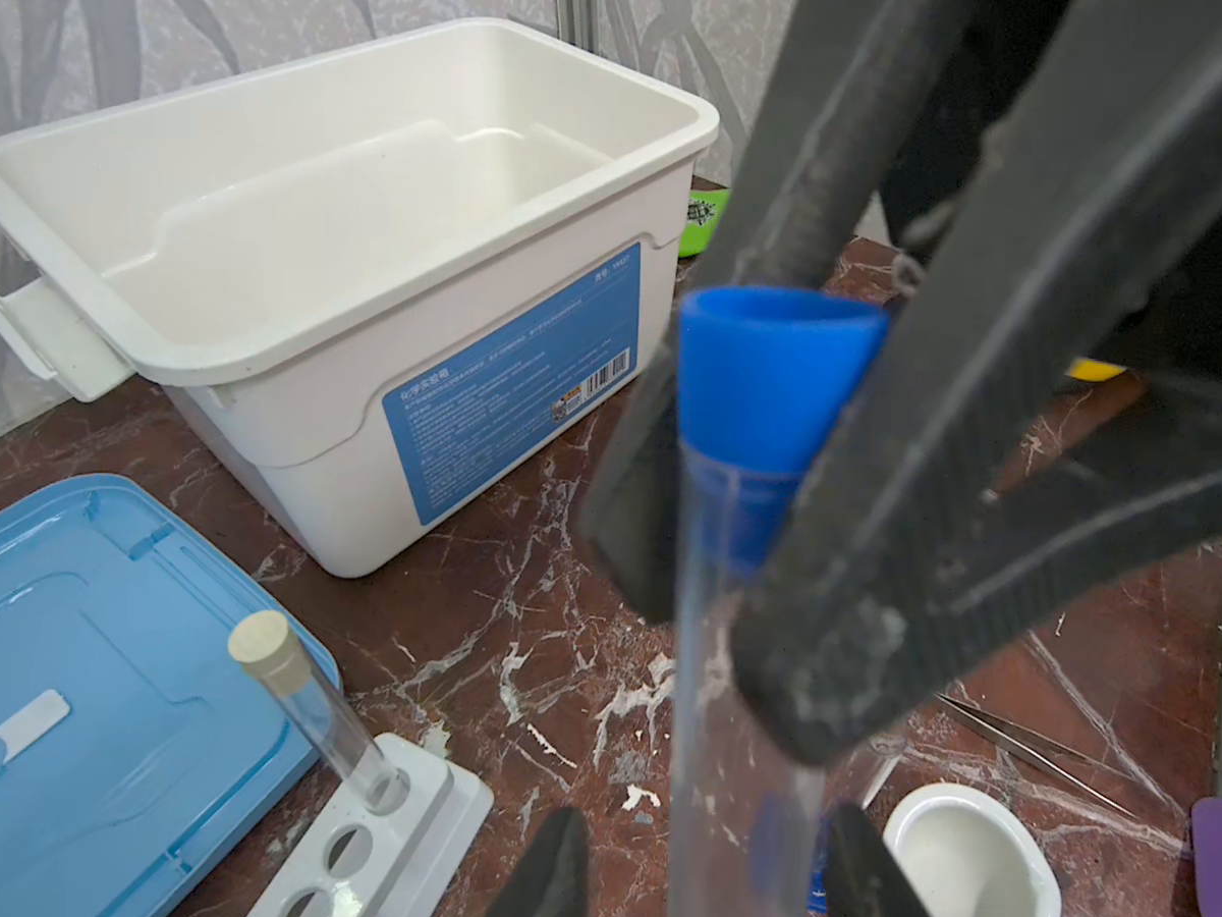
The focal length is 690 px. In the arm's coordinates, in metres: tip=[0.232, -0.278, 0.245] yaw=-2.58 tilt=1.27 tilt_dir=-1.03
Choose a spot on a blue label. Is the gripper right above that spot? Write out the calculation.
Blue label: pixel (470, 416)
Where the gripper would land: below the picture
Error right in the picture ≈ -0.117 m
Error up in the picture ≈ 0.255 m
Picture right, in the arm's axes = (cos(yaw), sin(yaw)) = (cos(-2.58), sin(-2.58)) = (-0.846, -0.533)
Picture up, in the arm's axes = (-sin(yaw), cos(yaw)) = (0.533, -0.846)
Move = error right × picture right + error up × picture up = -0.117 × (-0.846, -0.533) + 0.255 × (0.533, -0.846) = (0.235, -0.153) m
New position = tip + move = (0.232, -0.278) + (0.235, -0.153) = (0.467, -0.431) m
Length of the move = √(0.235² + (-0.153)²) = 0.280 m
Lined up (within 0.02 m)? 0.280 ≥ 0.02, so no
